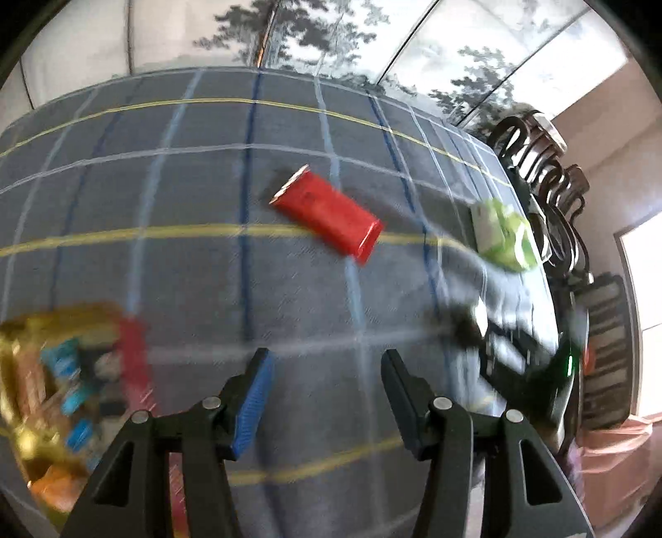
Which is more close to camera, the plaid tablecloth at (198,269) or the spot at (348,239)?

the plaid tablecloth at (198,269)

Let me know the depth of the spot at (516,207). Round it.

approximately 0.49 m

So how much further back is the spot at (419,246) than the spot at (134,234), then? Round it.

approximately 0.11 m

